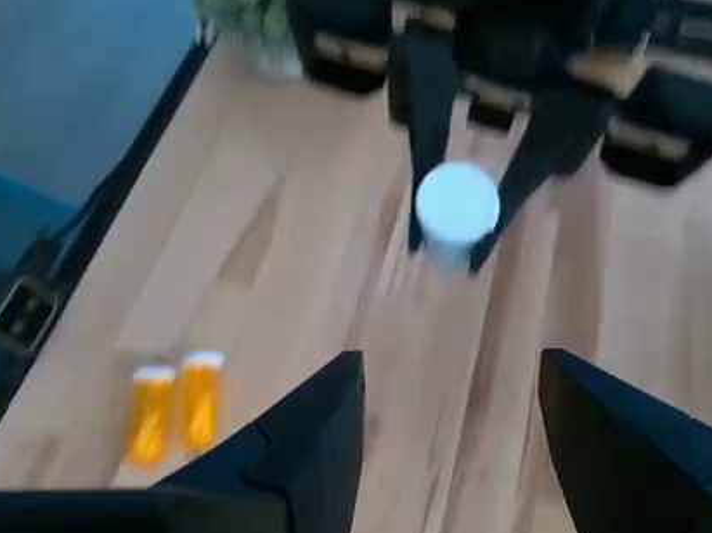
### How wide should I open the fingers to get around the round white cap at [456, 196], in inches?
1.1 inches

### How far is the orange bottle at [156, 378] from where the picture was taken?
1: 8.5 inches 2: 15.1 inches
2

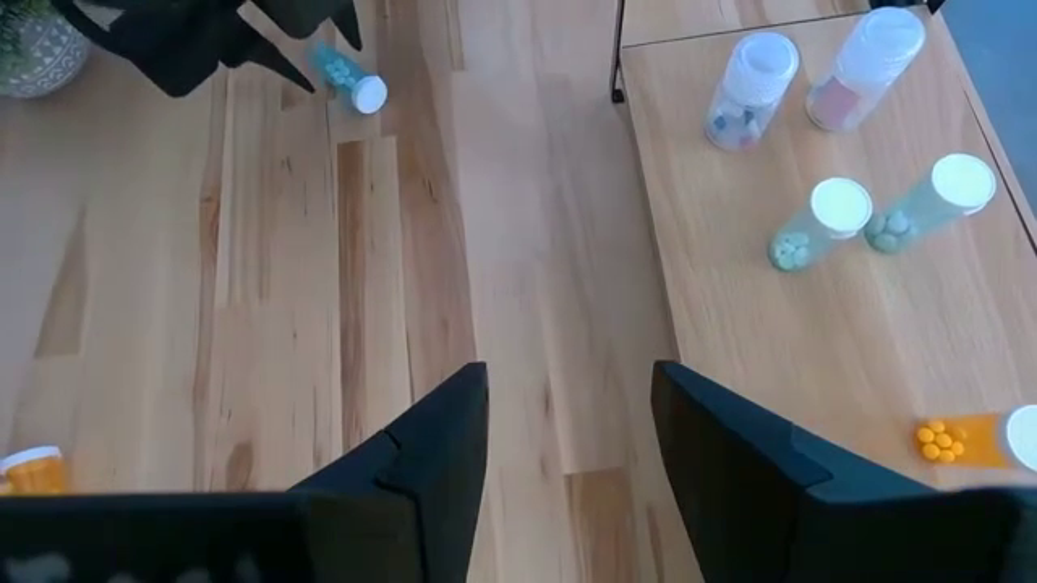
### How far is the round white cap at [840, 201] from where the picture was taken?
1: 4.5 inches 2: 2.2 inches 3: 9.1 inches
3

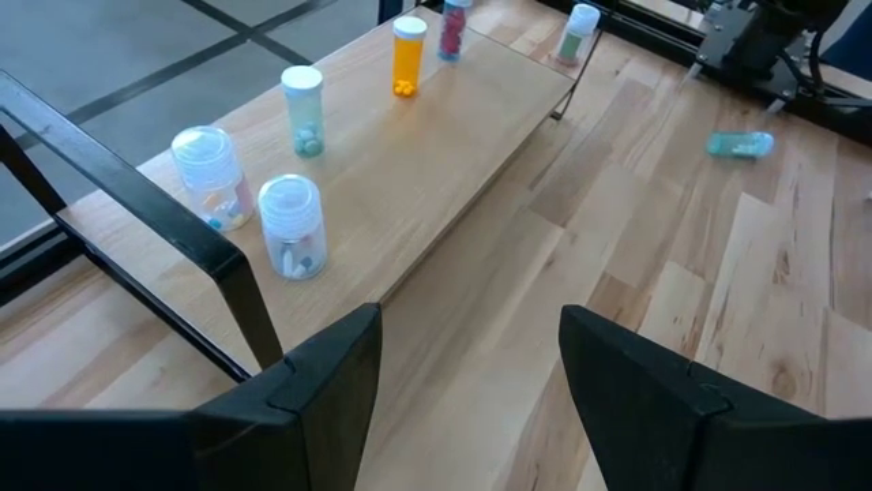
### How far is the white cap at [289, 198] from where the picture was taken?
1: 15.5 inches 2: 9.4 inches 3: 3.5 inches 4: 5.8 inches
2

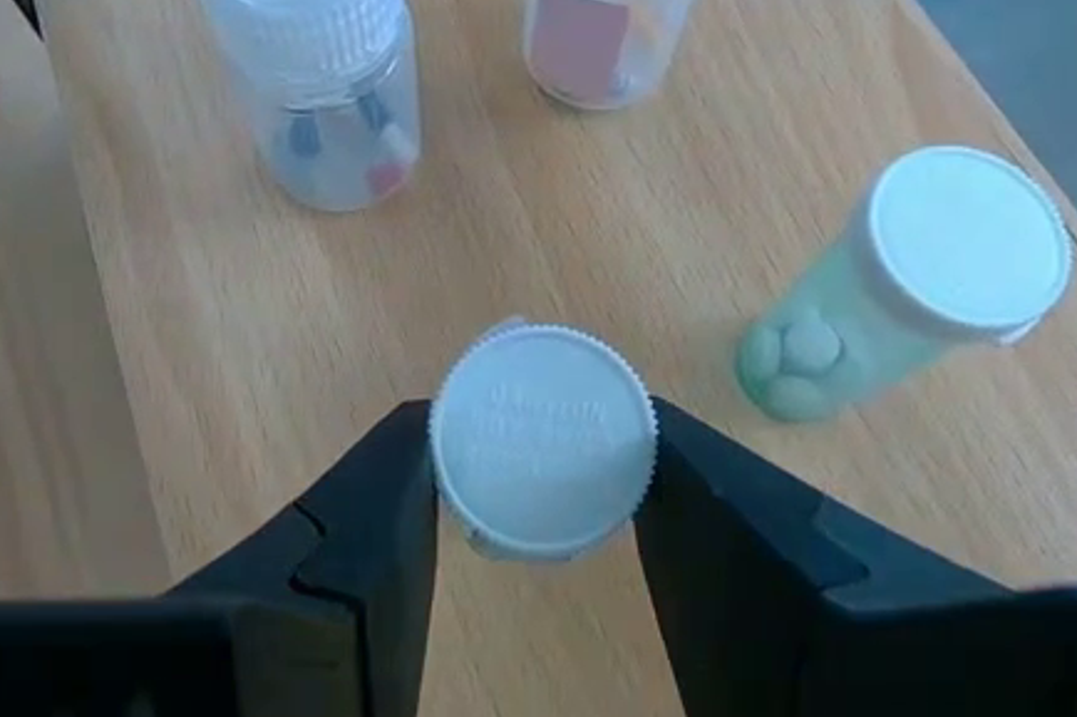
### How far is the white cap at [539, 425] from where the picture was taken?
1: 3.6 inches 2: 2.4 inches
1

